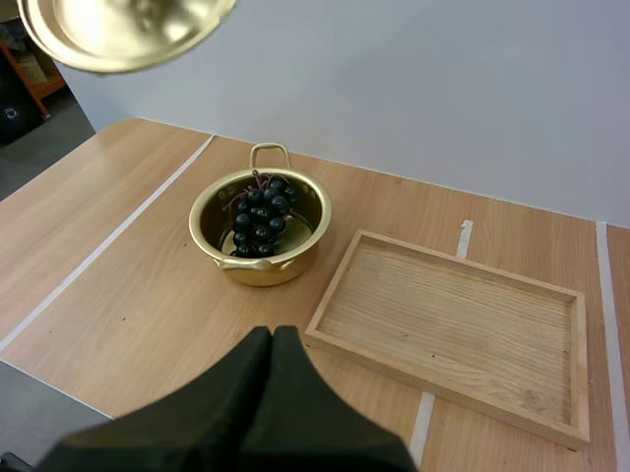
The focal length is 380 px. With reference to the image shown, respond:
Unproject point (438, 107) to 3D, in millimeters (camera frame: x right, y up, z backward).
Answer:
(153, 168, -486)

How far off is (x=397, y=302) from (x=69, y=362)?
0.360 m

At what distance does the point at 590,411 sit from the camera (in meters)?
0.351

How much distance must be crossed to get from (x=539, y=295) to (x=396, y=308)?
6.39 inches

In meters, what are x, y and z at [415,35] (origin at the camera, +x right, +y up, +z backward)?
(0.112, 0.233, -0.436)

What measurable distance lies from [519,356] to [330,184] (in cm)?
33.9

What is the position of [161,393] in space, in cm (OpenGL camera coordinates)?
(-15.5, -15.4, -37.8)

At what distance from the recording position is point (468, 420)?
0.350 meters

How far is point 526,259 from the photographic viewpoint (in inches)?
18.62

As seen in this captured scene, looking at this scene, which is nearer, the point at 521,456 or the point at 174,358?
the point at 521,456

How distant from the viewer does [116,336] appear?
0.423m

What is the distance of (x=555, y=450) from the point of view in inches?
13.00

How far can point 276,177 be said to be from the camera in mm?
495

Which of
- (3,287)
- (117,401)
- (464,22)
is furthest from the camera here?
(3,287)

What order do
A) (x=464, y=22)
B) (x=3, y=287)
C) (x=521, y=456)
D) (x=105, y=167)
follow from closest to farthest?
(x=521, y=456) → (x=464, y=22) → (x=3, y=287) → (x=105, y=167)

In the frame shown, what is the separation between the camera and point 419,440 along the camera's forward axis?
0.340 m

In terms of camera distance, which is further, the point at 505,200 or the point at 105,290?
the point at 505,200

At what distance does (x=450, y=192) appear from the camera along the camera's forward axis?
560 mm

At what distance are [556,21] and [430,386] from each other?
0.378 meters

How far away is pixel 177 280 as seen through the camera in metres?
0.473

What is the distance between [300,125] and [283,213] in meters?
0.190

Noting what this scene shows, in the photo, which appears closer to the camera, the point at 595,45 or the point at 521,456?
the point at 521,456

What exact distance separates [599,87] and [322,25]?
1.040ft
